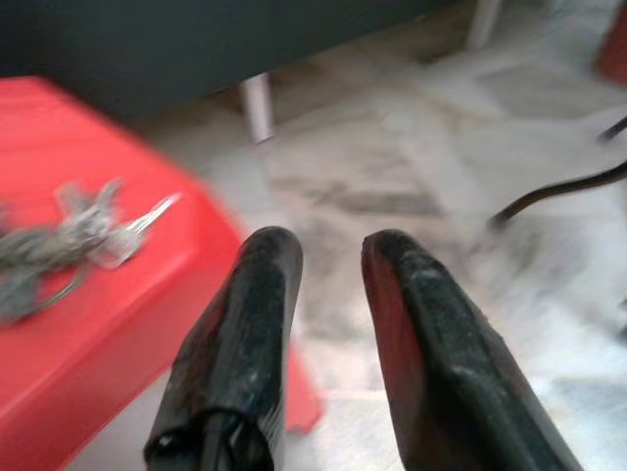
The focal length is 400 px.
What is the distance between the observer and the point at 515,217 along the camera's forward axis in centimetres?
78.9

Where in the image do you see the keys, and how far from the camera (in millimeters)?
(88, 235), 194 millimeters

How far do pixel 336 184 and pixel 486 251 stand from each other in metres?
0.325

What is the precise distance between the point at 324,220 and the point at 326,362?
0.933 ft

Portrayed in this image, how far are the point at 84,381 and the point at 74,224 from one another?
0.075 meters

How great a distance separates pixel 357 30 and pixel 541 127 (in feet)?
1.627

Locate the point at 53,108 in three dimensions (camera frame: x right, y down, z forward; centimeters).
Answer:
(-18.1, -8.6, 27.7)

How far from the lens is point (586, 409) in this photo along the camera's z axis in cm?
56.7

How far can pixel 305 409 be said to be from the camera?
19.16 inches

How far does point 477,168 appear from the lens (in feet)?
2.798

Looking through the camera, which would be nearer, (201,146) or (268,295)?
(268,295)

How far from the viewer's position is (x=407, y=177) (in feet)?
2.773

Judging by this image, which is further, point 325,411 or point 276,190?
point 276,190

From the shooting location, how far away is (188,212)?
216 millimetres

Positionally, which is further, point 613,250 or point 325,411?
point 613,250

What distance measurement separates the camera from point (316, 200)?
2.677 ft

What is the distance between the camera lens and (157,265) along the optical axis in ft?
0.639

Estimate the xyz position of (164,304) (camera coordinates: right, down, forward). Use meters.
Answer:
(-0.074, 0.037, 0.201)
